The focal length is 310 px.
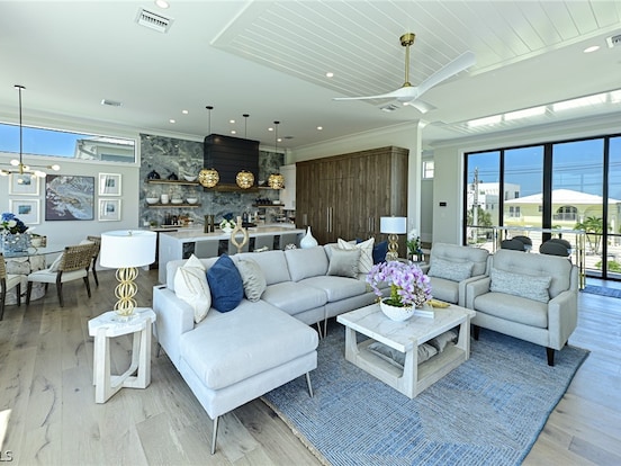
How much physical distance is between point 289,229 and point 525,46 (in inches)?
182

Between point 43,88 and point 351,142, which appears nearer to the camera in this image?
point 43,88

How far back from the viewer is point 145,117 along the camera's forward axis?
5.98 metres

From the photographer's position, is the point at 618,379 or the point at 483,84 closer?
the point at 618,379

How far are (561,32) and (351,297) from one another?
350 centimetres

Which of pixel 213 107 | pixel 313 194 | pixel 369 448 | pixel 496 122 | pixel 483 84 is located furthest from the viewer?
pixel 313 194

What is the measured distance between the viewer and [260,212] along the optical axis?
30.2 feet

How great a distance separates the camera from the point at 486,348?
3235 mm

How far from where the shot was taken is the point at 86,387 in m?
2.34

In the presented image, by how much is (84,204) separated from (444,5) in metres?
7.03

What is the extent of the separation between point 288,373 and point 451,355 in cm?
159

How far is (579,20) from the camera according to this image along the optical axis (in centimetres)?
300

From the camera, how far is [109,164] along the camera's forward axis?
6457mm

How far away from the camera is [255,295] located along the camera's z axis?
2.99 meters

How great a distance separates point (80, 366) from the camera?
8.69 ft

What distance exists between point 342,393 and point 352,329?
1.87ft

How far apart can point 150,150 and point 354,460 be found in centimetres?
736

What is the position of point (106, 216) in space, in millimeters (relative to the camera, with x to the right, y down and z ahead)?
(-4507, -358, 6518)

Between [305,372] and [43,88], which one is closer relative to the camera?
[305,372]

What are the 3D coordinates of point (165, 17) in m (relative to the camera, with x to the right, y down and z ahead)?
(-1.35, -2.00, 2.77)

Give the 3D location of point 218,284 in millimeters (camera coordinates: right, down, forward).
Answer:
(-819, 453, 2669)

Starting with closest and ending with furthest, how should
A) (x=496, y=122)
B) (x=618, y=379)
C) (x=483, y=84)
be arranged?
(x=618, y=379)
(x=483, y=84)
(x=496, y=122)

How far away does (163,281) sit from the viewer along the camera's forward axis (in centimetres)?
521
